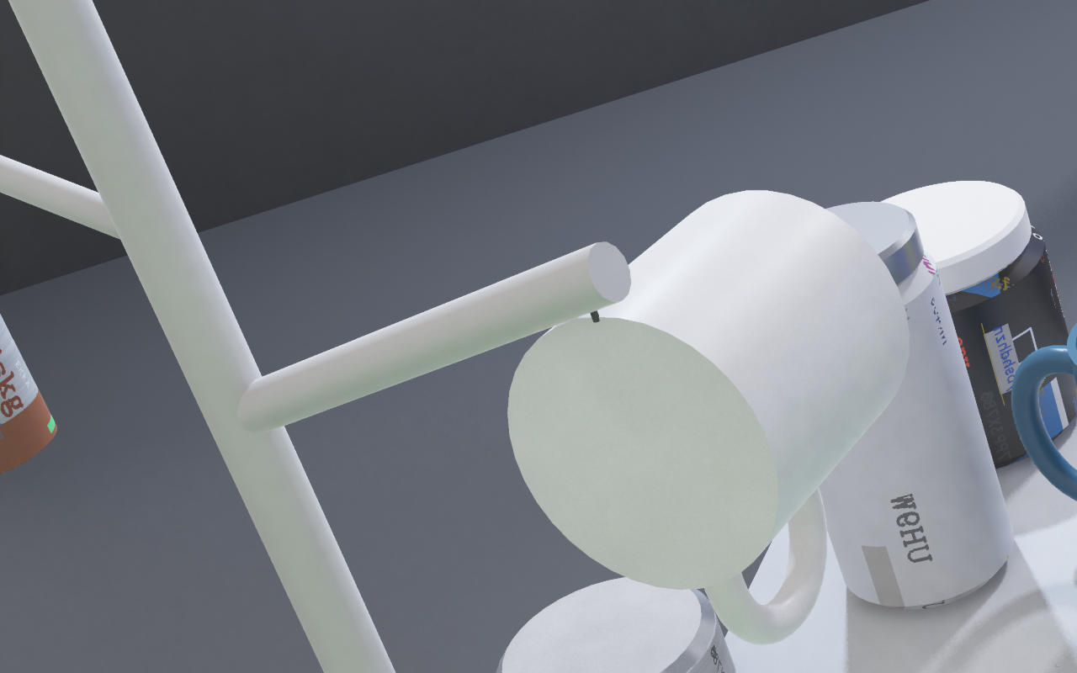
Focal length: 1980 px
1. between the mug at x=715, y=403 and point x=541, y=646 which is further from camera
Point x=541, y=646 is farther.
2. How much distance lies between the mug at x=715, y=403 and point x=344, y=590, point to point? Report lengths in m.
It comes to 0.15 m.
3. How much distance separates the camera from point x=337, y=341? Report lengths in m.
1.18 m.
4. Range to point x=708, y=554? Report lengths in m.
That's 0.46 m.
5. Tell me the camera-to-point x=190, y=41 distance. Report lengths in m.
It's 1.40 m away.
